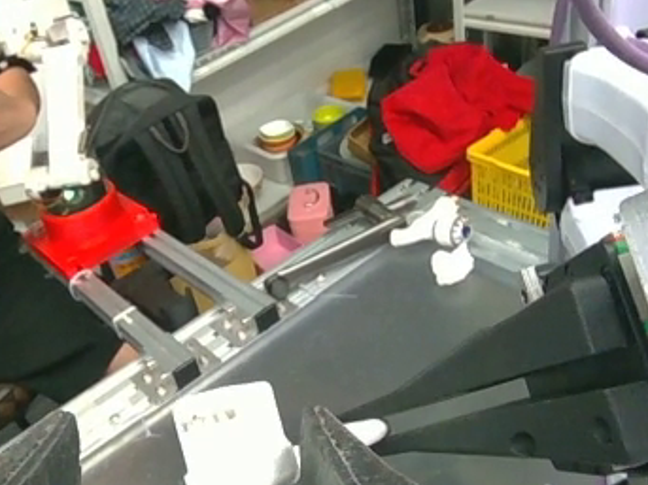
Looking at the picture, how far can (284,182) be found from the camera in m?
2.558

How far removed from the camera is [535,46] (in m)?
2.710

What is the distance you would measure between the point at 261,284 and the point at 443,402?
652 mm

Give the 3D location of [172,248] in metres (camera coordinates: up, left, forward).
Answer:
(-0.008, 0.206, 0.997)

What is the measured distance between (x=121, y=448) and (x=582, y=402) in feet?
2.028

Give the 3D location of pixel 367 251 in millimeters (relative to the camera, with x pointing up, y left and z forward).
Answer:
(-13, -52, 941)

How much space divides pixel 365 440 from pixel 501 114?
6.732ft

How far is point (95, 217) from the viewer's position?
983mm

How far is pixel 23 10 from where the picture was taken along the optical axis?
2.904ft

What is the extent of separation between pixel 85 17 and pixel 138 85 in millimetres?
232

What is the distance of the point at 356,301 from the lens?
34.37 inches

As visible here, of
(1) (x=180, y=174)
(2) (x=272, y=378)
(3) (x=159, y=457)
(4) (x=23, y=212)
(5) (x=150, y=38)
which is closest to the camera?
(3) (x=159, y=457)

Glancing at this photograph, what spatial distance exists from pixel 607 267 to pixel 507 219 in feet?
2.456

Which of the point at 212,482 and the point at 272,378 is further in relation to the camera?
the point at 272,378

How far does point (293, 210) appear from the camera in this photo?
2335 mm

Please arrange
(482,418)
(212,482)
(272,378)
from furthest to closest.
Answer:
(272,378)
(482,418)
(212,482)

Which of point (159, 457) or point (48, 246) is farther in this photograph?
point (48, 246)

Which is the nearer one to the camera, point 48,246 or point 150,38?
point 48,246

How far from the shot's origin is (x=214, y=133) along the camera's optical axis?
1.876m

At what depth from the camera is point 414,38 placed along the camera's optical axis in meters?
3.192

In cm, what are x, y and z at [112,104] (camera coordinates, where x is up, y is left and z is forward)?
(34.5, 53.0, 184.3)

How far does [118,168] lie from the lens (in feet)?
5.876

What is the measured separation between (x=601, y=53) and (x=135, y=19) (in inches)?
63.13
